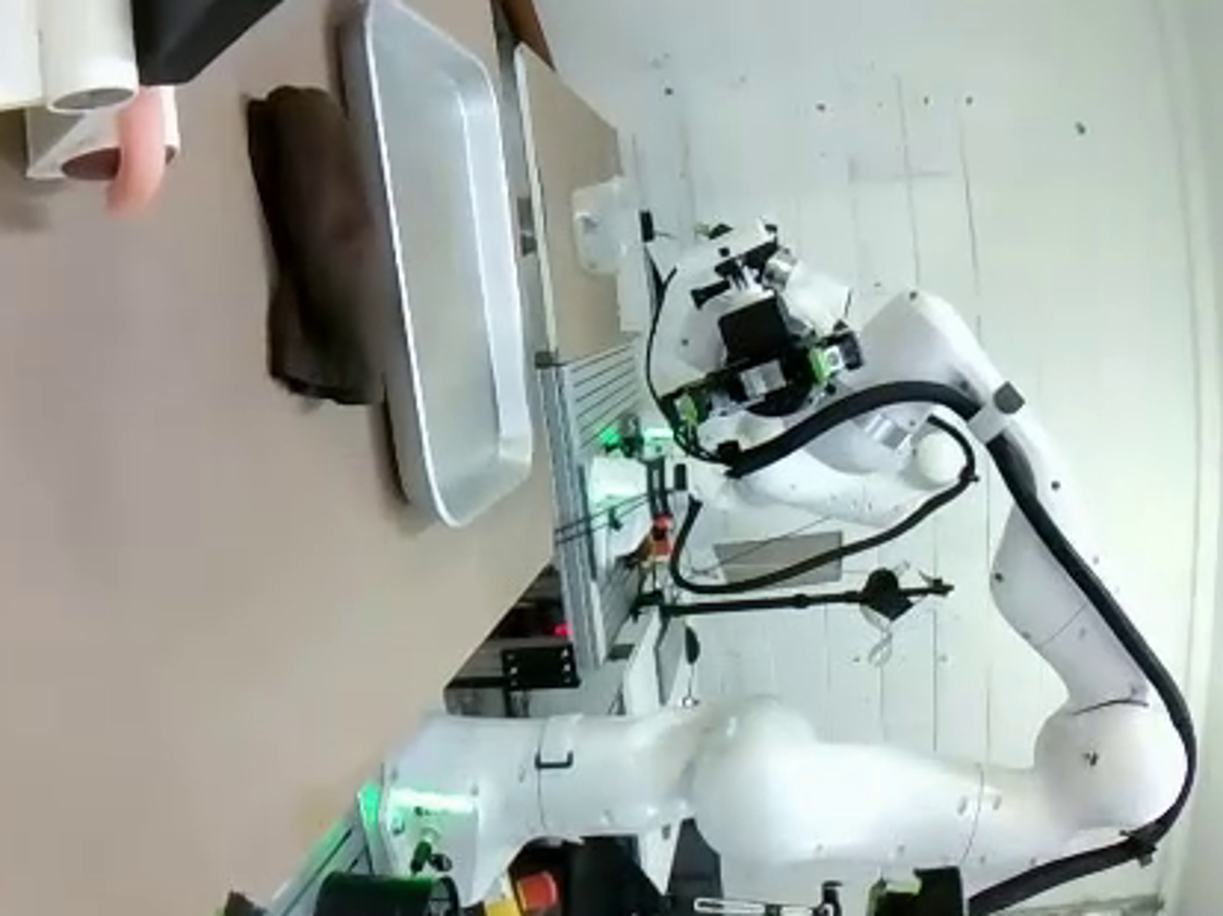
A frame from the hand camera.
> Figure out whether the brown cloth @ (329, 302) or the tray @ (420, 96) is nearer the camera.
the brown cloth
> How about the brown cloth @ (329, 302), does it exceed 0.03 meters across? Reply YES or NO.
YES
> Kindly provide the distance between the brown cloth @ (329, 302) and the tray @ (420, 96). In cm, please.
31.4 centimeters
